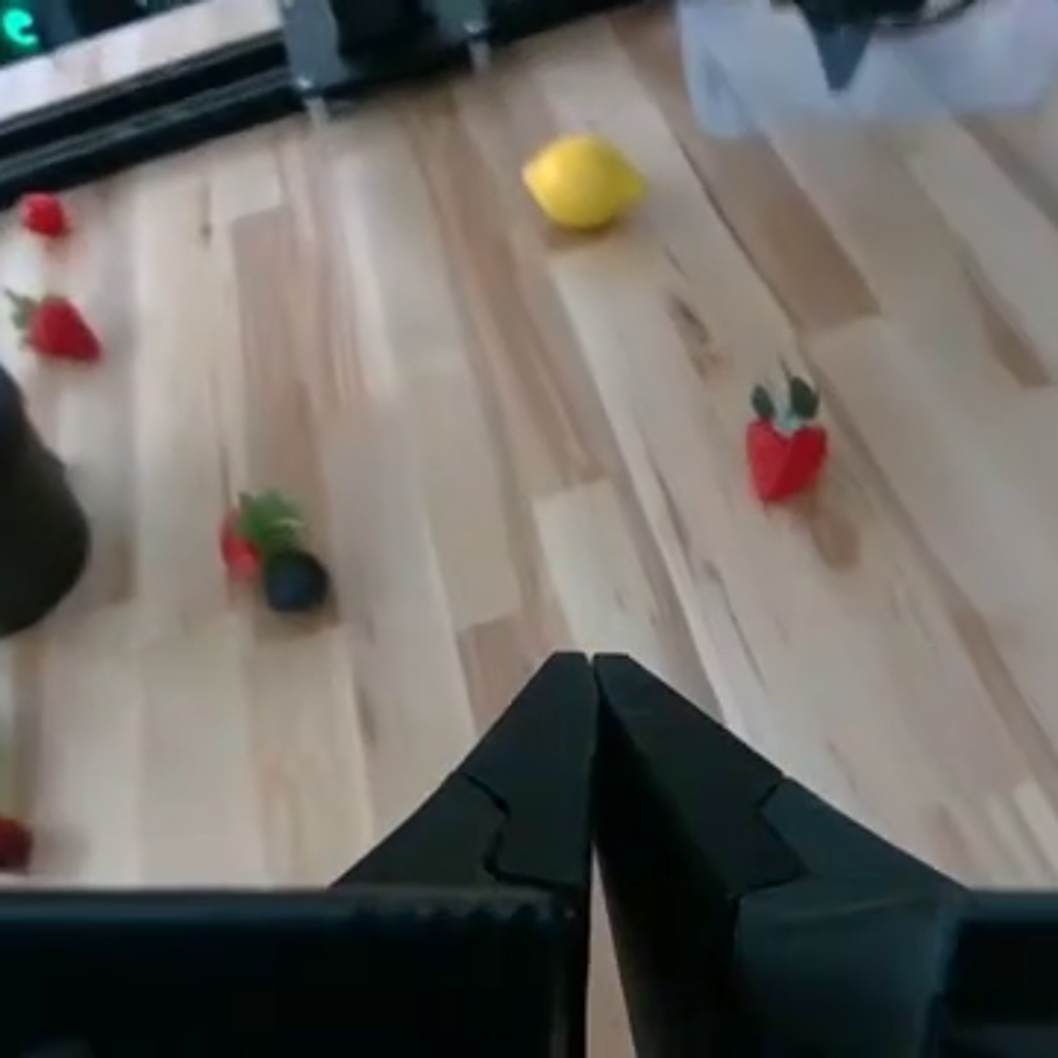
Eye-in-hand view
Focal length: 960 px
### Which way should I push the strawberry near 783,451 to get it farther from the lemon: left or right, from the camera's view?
right

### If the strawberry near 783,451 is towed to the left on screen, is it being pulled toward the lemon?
yes

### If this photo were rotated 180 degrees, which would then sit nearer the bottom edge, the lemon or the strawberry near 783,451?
the lemon

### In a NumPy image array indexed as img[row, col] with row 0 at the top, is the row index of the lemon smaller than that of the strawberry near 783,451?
yes

